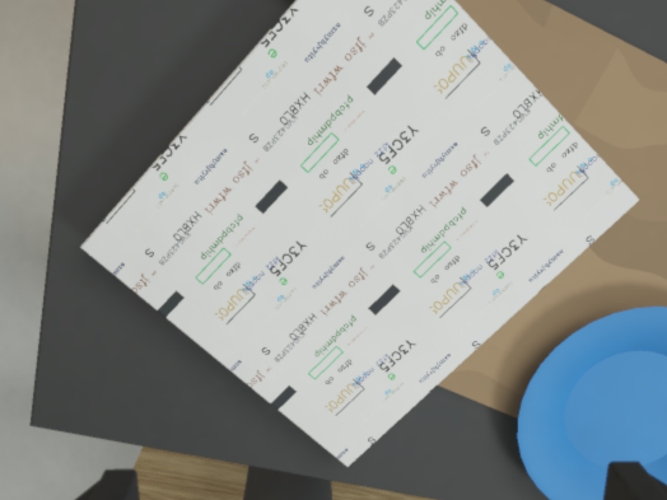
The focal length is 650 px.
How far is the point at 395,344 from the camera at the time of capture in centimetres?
35.2

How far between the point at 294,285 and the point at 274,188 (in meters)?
0.052

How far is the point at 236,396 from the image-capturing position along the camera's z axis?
0.384 meters

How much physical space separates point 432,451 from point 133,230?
221 mm

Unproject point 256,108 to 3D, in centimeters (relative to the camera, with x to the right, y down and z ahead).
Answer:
(-3.8, -6.9, 31.7)

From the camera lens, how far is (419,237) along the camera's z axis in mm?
337

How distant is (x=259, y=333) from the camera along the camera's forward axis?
349 millimetres

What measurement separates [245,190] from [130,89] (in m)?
0.080

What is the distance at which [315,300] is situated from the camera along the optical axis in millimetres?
344

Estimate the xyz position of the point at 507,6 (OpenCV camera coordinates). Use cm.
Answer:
(8.7, -12.1, 32.7)

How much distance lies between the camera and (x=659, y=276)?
0.369m

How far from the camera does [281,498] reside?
1.932 feet

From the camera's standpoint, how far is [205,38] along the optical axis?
330 mm
